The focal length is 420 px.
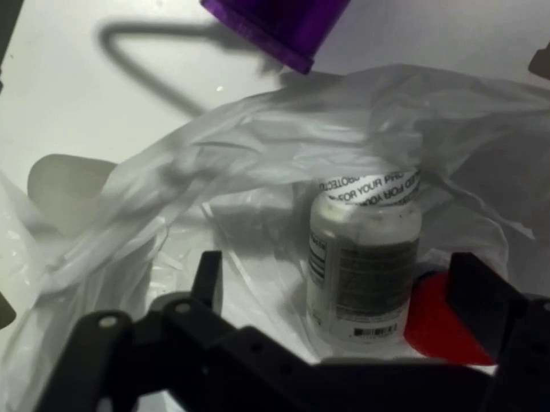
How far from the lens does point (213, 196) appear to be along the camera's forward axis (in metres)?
0.194

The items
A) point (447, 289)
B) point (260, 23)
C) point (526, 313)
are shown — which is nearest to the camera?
point (526, 313)

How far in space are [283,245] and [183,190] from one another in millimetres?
56

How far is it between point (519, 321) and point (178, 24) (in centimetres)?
15.9

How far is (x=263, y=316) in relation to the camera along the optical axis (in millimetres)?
215

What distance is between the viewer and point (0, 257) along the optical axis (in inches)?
8.59

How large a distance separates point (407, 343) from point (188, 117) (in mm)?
145

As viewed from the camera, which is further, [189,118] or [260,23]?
[189,118]

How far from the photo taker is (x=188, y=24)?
0.173m

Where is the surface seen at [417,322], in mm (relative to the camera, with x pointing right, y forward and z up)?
(64, 191, -52)

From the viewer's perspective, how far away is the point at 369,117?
174 millimetres

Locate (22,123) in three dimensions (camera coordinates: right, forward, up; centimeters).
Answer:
(-11.6, 18.8, 3.8)

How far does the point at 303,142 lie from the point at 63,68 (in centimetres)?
10.8

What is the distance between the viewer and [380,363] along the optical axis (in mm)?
97

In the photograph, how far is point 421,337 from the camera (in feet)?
0.620

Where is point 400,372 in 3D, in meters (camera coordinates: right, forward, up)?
(0.028, 0.094, -0.037)

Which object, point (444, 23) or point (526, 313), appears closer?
point (526, 313)

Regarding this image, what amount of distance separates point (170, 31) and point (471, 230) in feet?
0.536

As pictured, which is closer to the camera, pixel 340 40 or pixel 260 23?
pixel 260 23

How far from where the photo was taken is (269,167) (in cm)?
18.3

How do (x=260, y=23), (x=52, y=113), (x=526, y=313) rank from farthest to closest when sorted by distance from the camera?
(x=52, y=113) > (x=260, y=23) > (x=526, y=313)

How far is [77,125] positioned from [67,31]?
0.131 feet

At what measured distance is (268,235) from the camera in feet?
0.673
